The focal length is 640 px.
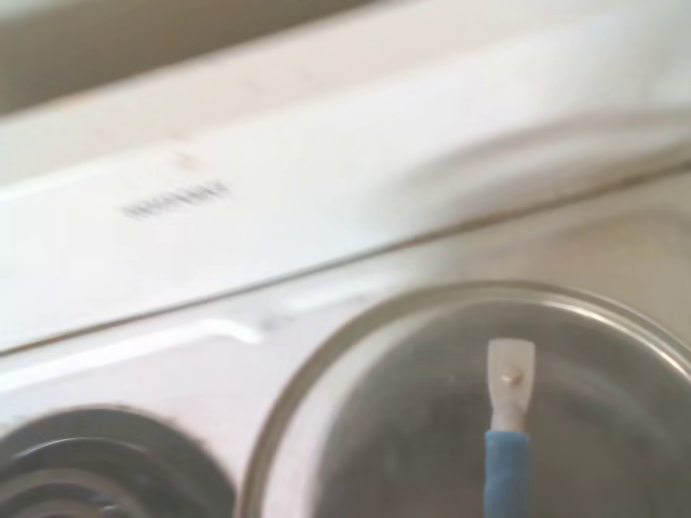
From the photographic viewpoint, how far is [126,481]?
34.8cm

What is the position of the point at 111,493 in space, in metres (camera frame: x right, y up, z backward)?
(-0.129, -0.123, -0.346)

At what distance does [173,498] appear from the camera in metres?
0.34

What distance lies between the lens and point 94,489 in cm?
34.7

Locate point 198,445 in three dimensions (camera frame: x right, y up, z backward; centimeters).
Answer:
(-8.4, -9.8, -35.1)

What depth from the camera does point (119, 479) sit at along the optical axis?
34.8 centimetres

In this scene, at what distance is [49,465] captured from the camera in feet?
1.16

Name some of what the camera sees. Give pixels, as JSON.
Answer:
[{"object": "lid", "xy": [432, 422]}]

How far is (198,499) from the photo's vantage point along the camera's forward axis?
0.34 m

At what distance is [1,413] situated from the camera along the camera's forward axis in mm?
356

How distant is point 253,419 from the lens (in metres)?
0.35
